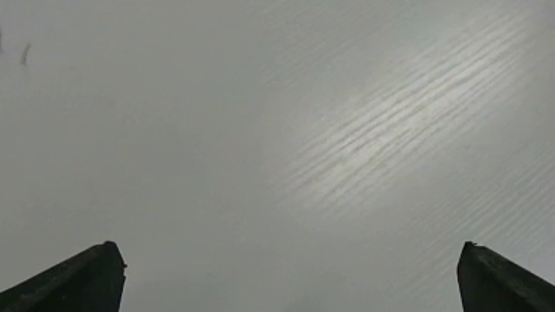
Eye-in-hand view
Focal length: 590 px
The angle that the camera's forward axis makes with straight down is 7°.
